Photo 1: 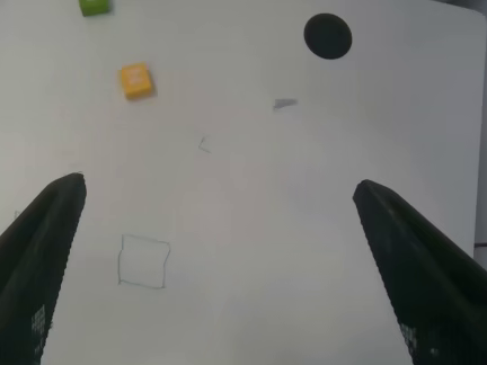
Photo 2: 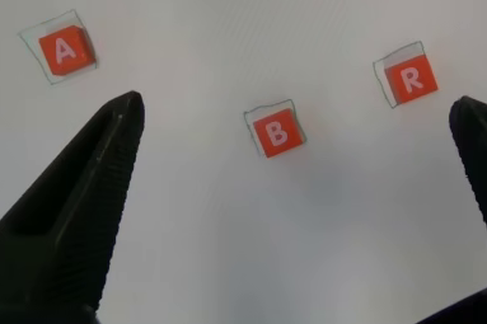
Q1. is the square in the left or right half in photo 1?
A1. Left

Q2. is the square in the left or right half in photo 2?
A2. Right

